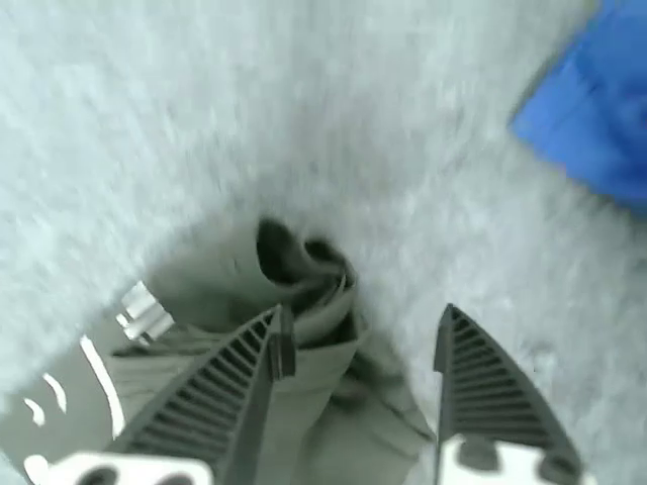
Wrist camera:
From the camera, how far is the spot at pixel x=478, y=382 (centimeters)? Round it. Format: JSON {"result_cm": 9}
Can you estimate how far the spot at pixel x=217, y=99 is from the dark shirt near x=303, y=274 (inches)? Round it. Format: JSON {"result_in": 4}
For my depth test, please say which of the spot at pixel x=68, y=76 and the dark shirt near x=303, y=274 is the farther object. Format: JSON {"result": "spot at pixel x=68, y=76"}
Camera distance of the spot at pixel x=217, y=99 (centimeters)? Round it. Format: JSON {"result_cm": 24}
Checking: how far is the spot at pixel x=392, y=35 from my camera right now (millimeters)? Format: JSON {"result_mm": 239}
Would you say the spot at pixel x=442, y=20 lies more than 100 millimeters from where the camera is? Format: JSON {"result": true}
